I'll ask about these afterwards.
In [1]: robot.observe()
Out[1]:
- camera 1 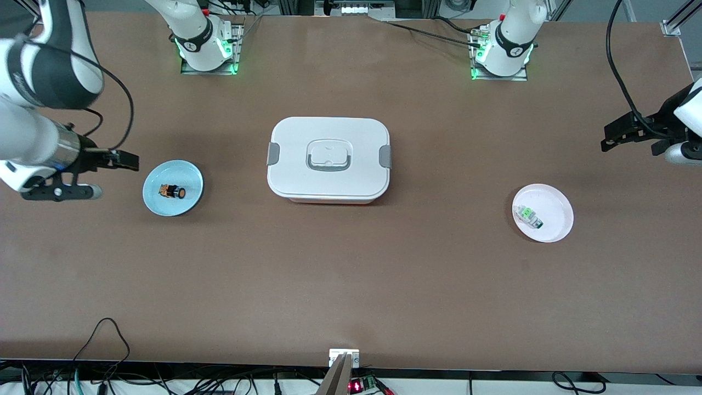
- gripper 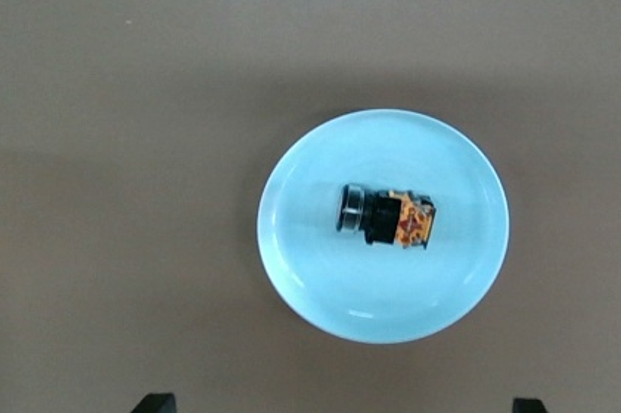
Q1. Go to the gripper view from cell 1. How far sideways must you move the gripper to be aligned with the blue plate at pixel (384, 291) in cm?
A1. right: 1.1 cm

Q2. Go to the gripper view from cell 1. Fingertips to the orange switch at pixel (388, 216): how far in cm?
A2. 24.2 cm

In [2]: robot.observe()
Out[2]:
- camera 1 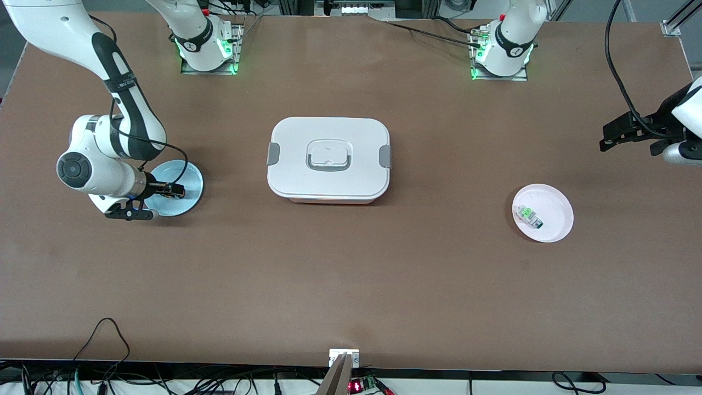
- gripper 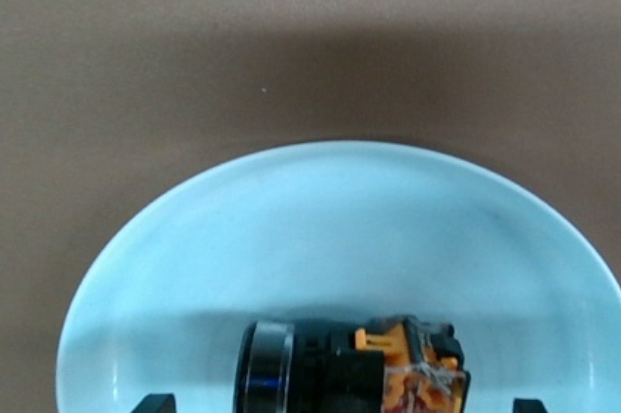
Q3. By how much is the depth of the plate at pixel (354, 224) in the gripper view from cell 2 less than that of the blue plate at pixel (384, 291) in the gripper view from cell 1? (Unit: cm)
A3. 27.6 cm

